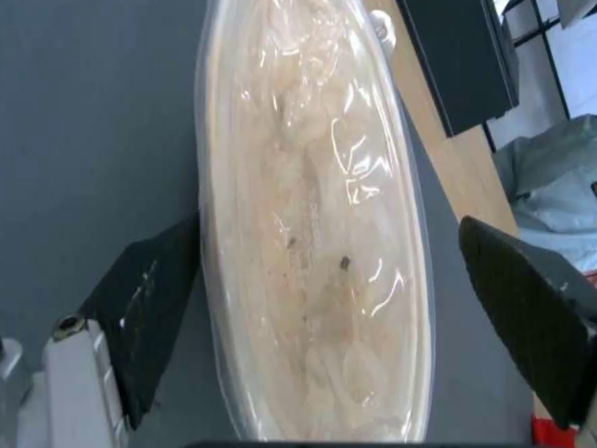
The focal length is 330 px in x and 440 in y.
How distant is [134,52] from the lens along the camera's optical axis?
16.9cm

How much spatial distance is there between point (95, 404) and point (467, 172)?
1.758 ft

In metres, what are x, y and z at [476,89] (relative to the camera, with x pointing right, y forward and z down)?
(0.228, 0.419, -0.129)

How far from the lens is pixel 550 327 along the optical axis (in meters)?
0.086

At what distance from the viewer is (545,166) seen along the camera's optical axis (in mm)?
1076

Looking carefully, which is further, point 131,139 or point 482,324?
point 482,324

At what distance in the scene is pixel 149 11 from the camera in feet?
0.585

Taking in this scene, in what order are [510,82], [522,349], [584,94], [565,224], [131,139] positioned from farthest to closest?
[584,94] > [565,224] > [510,82] > [131,139] > [522,349]

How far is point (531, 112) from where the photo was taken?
7.843 ft

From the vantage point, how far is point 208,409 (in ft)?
0.541

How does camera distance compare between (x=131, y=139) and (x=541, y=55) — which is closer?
(x=131, y=139)

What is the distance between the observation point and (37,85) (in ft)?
0.455

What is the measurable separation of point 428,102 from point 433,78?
23 mm

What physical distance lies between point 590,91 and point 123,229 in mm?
2804

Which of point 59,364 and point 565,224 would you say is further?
point 565,224

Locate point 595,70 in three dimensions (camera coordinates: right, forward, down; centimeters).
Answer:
(185.0, 201.8, -71.5)

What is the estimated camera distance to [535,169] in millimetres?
1110

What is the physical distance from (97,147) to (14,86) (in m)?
0.031

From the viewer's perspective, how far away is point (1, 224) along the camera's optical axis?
0.407 feet

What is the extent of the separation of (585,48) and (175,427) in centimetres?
276.1

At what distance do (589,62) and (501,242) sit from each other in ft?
8.866

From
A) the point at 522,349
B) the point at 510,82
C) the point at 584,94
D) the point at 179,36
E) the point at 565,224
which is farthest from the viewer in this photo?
the point at 584,94

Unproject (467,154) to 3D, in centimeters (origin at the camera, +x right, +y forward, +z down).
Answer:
(26.8, 51.9, -8.2)
